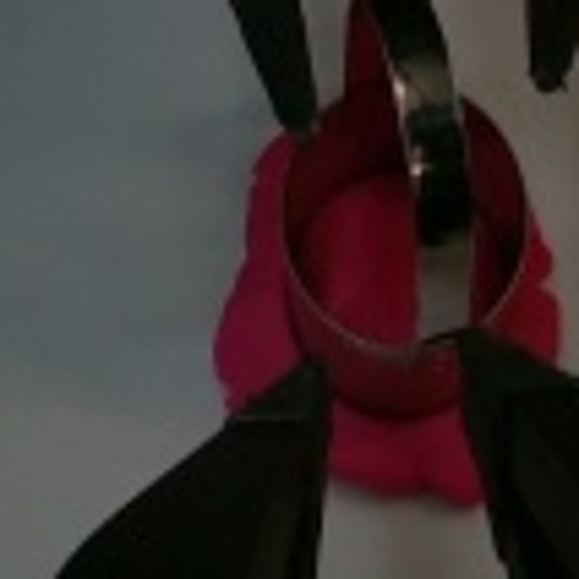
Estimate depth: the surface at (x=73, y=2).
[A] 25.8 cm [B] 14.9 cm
[A] 25.8 cm

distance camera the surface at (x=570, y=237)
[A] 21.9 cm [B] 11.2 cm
[A] 21.9 cm

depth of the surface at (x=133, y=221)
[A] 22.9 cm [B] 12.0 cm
[A] 22.9 cm

